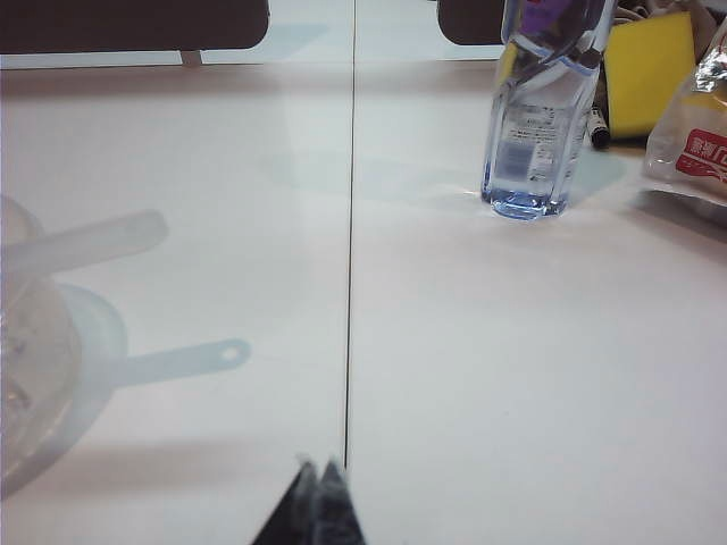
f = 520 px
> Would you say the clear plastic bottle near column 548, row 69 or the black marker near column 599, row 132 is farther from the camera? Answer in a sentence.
It's the black marker.
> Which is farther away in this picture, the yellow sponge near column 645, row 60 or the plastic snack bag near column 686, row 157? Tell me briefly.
The yellow sponge, I'd say.
